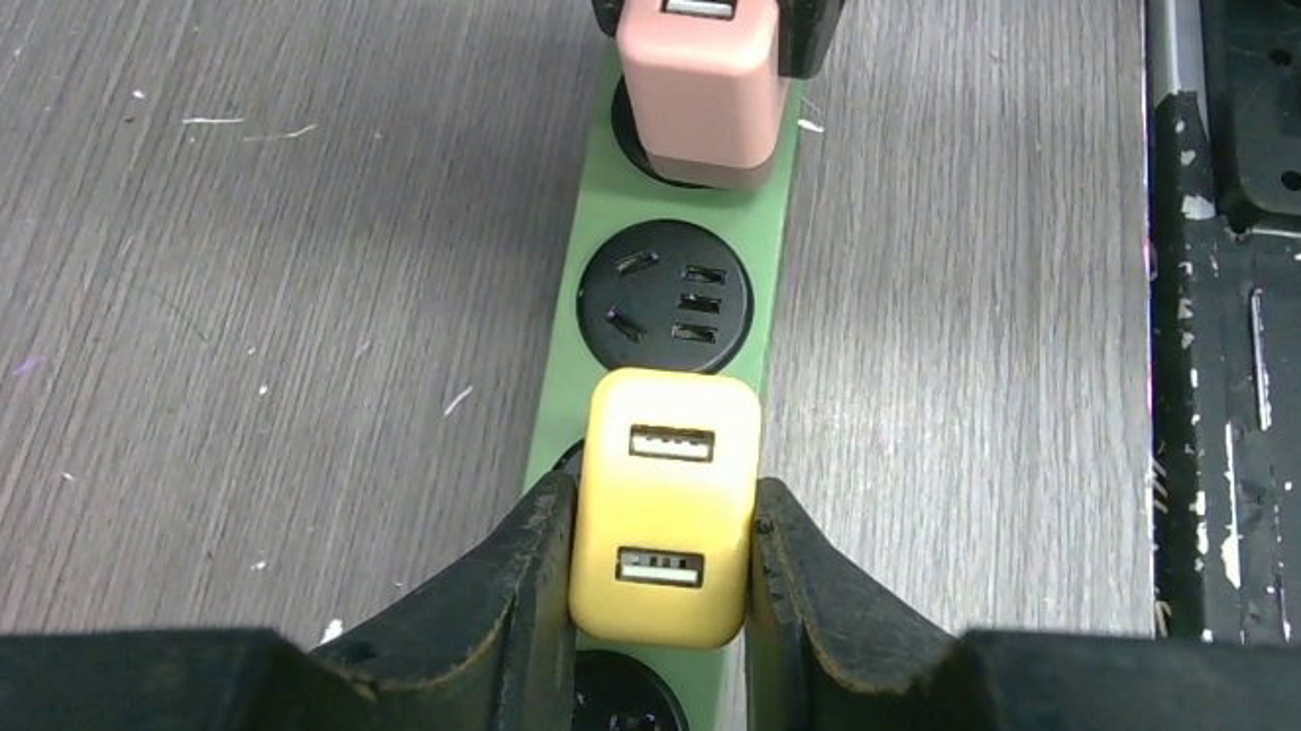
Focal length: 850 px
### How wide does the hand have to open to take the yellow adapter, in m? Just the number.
0.025

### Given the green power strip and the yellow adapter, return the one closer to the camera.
yellow adapter

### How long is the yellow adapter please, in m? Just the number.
0.039

